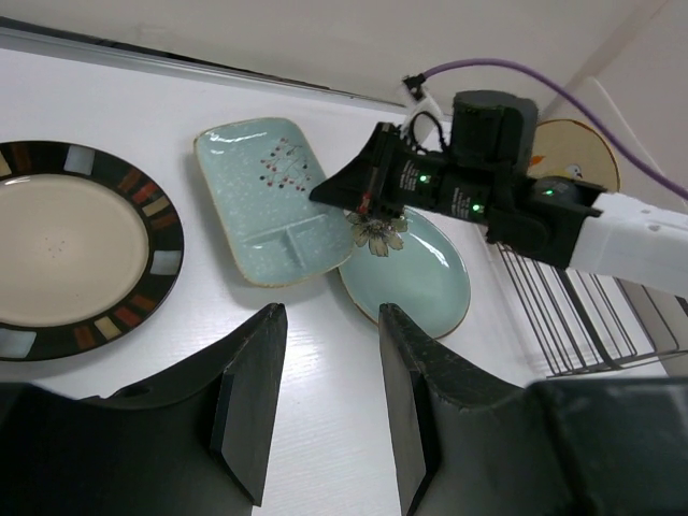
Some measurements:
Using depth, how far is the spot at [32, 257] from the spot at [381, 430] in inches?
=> 14.2 inches
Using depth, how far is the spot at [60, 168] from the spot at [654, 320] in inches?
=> 36.2 inches
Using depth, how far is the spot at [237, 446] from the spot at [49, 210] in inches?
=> 15.9 inches
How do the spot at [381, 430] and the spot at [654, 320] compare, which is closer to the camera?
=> The spot at [381, 430]
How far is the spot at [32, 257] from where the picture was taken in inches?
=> 14.2 inches
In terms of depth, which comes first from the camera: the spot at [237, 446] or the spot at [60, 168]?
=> The spot at [237, 446]
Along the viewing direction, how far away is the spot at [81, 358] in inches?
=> 13.7 inches
